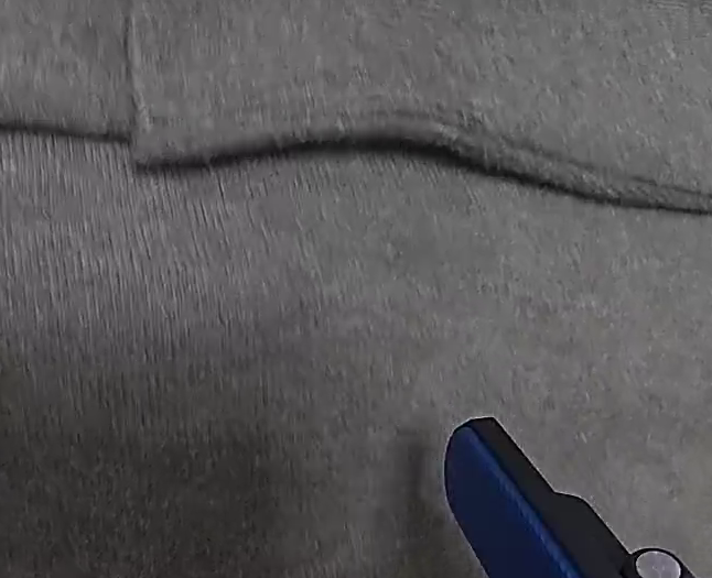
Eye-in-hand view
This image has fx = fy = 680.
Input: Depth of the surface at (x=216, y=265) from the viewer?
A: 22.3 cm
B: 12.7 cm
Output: B
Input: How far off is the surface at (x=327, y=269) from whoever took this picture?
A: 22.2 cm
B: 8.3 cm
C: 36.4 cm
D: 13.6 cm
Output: D
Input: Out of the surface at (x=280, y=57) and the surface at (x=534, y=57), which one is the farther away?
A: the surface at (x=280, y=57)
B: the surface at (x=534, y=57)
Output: B
